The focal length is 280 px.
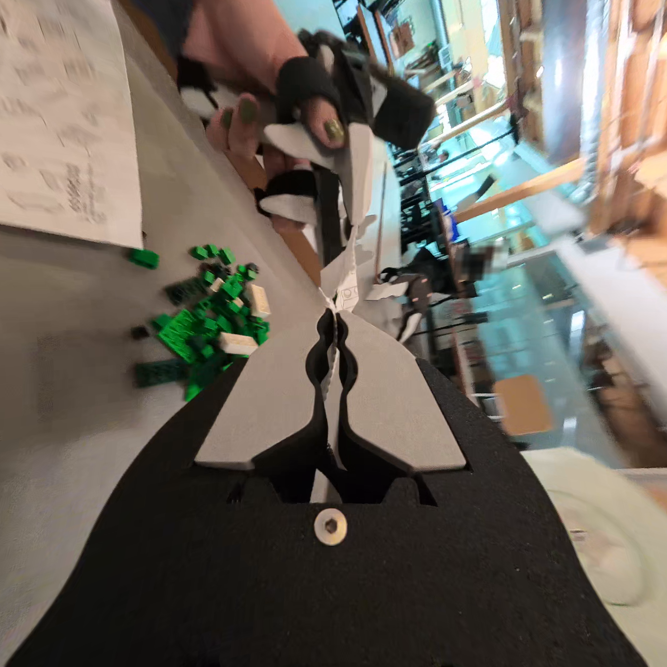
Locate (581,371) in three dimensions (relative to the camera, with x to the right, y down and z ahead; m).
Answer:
(3.329, 0.515, 3.754)

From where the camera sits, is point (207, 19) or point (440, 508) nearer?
point (440, 508)

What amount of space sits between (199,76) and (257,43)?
0.04 metres

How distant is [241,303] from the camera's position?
0.879 ft

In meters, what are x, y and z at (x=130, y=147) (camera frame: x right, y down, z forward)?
(-0.129, -0.119, 0.179)

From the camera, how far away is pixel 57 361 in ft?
0.50

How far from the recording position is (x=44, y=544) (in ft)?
0.44

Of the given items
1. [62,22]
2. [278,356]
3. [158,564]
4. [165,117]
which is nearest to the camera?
[158,564]

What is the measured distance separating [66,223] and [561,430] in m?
4.52

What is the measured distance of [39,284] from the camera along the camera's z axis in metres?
0.15

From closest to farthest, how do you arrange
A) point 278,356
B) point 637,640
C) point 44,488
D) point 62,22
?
1. point 278,356
2. point 44,488
3. point 62,22
4. point 637,640

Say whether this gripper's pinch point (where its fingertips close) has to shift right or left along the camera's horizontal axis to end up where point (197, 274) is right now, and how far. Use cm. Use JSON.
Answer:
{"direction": "left", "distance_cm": 12.0}

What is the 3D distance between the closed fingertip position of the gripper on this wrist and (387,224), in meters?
0.88

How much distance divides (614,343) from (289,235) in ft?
16.27

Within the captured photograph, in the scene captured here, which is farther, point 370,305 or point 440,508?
point 370,305

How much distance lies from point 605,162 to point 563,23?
5.639ft

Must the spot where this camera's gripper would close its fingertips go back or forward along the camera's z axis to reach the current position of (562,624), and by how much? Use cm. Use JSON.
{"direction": "back", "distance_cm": 10.4}

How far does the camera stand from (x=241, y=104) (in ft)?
0.57

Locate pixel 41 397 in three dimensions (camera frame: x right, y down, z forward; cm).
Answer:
(-15.0, 3.3, 14.4)

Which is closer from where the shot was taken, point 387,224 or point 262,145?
point 262,145

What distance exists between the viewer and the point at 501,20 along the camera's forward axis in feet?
15.81

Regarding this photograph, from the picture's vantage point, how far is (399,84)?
21.9 cm

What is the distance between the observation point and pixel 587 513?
0.25 m

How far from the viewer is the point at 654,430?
307.3 cm

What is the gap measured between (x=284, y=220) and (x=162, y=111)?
17.0cm

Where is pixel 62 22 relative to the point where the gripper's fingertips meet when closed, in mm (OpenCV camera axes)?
(-159, -172, 21)

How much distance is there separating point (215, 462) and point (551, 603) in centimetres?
6.4
